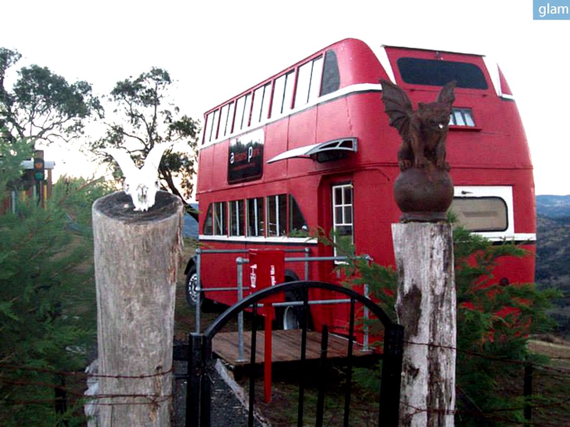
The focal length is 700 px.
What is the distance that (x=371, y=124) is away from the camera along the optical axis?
781cm

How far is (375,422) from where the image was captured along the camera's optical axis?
668 centimetres

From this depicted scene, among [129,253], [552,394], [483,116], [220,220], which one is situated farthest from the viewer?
[220,220]

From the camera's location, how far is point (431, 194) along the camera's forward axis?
377cm

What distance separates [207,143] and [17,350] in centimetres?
1113

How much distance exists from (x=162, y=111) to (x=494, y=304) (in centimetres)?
2358

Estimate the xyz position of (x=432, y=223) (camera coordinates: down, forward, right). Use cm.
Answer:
(6, 372, 79)

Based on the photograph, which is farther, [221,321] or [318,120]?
[318,120]

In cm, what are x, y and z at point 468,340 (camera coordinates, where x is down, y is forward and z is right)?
(83, 453, 120)

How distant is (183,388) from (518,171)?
4.64m

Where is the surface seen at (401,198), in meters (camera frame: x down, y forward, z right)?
(-0.08, 3.85, 0.65)

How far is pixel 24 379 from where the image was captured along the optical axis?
3030 mm

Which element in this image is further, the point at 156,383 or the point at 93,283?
the point at 93,283

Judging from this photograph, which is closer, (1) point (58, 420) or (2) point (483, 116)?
(1) point (58, 420)

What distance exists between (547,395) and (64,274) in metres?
5.24

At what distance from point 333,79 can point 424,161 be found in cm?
486

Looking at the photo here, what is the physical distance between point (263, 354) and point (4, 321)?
4.69 metres

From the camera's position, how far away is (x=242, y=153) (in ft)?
38.4

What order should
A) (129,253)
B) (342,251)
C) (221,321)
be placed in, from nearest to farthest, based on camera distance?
(129,253) → (221,321) → (342,251)

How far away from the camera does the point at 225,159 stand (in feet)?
41.9

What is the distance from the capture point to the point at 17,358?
9.93 ft

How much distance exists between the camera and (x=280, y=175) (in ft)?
32.7

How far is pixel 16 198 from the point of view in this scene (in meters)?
3.39
